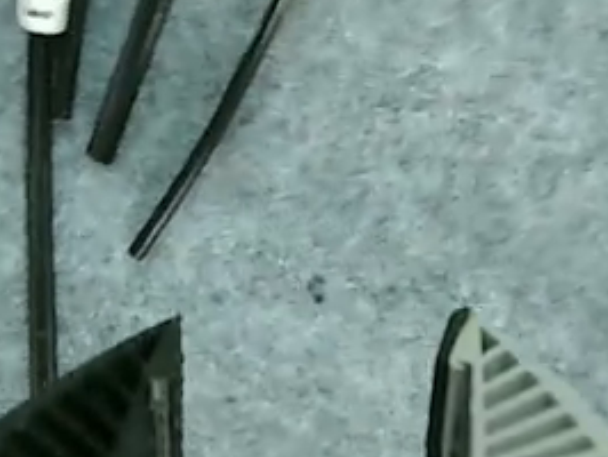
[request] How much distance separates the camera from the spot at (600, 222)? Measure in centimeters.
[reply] ~17.2 centimeters
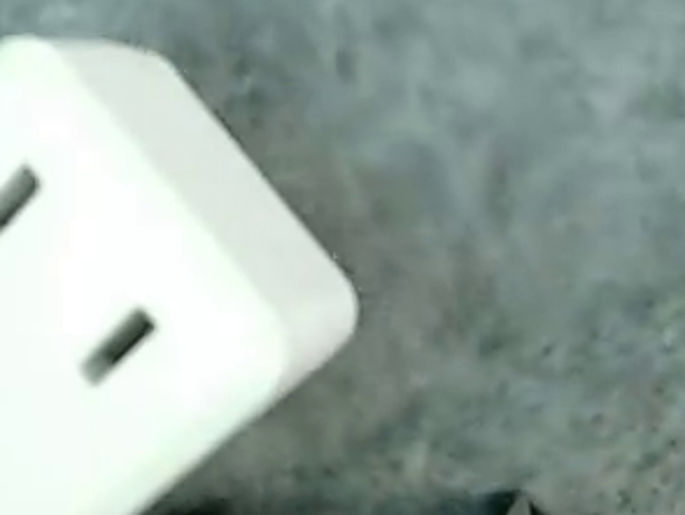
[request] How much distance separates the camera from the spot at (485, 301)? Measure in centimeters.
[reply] ~12.0 centimeters
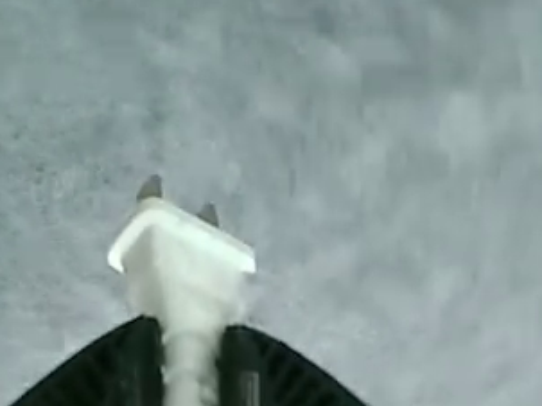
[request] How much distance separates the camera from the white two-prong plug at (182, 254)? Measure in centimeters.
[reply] ~14.0 centimeters
